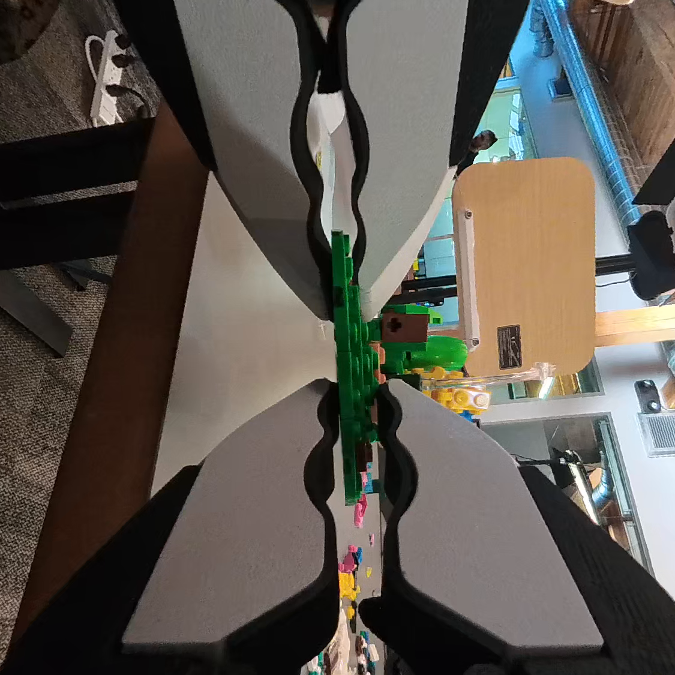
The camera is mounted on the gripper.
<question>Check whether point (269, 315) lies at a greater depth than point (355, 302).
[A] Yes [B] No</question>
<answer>[A] Yes</answer>
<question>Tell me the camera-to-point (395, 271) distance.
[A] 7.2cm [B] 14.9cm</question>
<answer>[B] 14.9cm</answer>
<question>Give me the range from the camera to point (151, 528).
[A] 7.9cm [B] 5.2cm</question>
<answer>[A] 7.9cm</answer>
